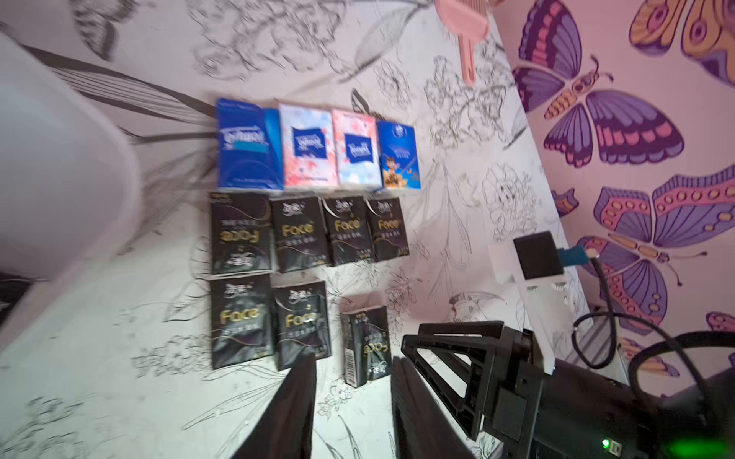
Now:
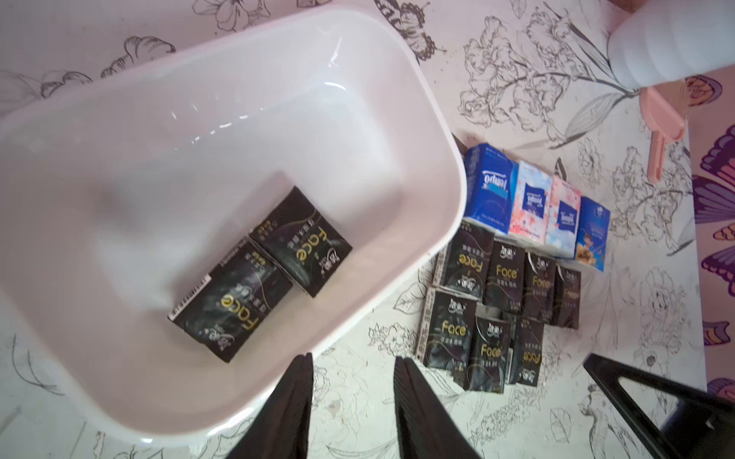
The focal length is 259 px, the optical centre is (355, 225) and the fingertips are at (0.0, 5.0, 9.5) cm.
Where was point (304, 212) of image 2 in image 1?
out of view
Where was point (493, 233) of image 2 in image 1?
[266, 194]
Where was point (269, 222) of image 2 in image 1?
out of view
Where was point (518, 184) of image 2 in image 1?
[283, 131]
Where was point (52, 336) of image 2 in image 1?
out of view
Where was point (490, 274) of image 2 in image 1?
[279, 237]
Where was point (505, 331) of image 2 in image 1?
[316, 291]
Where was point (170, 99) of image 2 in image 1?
out of view
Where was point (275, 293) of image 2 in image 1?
out of view
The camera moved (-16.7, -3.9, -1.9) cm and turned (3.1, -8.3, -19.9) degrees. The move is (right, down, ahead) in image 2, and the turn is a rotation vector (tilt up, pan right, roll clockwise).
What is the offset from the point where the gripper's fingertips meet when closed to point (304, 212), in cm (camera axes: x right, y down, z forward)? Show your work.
Same point in image 1: out of view, so can't triangulate
Depth ≈ 18.4 cm
Right of the camera = (x - centre x) × depth / focal length = (304 - 355) × 18.4 / 259 = -3.6 cm
Down from the camera = (y - centre y) × depth / focal length = (212 - 225) × 18.4 / 259 = -0.9 cm
From the fingertips = (right, down, depth) - fingertips = (-3.6, -0.9, 18.4) - (0.0, 5.0, 9.5) = (-3.6, -5.9, 8.9) cm
Between the fingers? no
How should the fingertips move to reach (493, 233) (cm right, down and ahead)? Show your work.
Same point in image 1: (266, 194)
Lens distortion: small
With the camera's turn undone = (266, 194) rotated by (-3.1, 8.3, 19.9) degrees = (319, 188)
Parallax in x = 319 - 493 = -174 px
Pixels from centre = 319 - 355 = -36 px
Depth = (focal length × move right - pixels from centre × move ahead) / parallax = (259 × (-16.7) - (-36) × (-1.9)) / (-174) = (-4325.3 - 68.4) / (-174) = -4393.7 / (-174) = 25.3 cm
Right of the camera = (x - centre x) × depth / focal length = (493 - 355) × 25.3 / 259 = 13.5 cm
Down from the camera = (y - centre y) × depth / focal length = (233 - 225) × 25.3 / 259 = 0.8 cm
From the fingertips = (right, down, depth) - fingertips = (13.5, 0.8, 25.3) - (0.0, 5.0, 9.5) = (13.5, -4.2, 15.8) cm
Between the fingers? no
